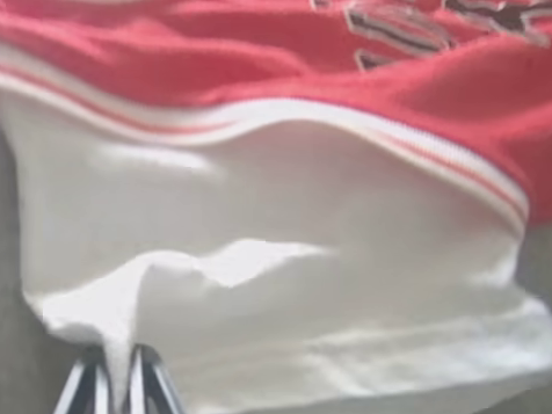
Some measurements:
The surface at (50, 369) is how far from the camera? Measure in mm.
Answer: Approximately 111 mm.
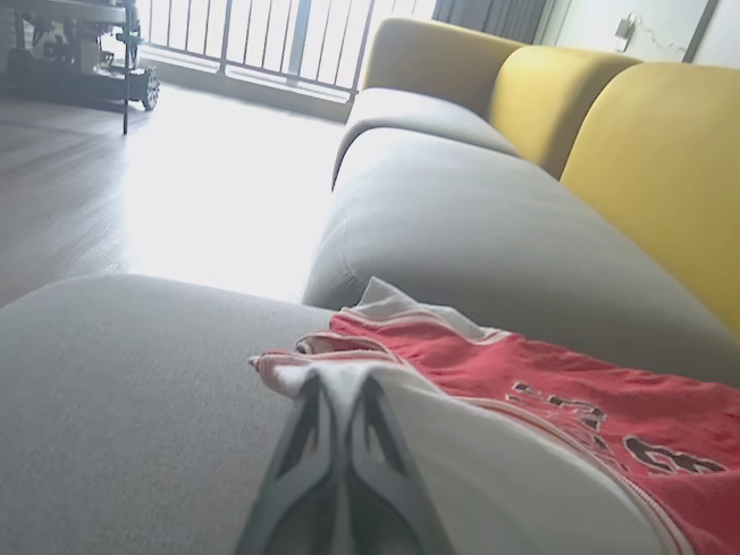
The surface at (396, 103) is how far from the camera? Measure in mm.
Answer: Approximately 2137 mm.
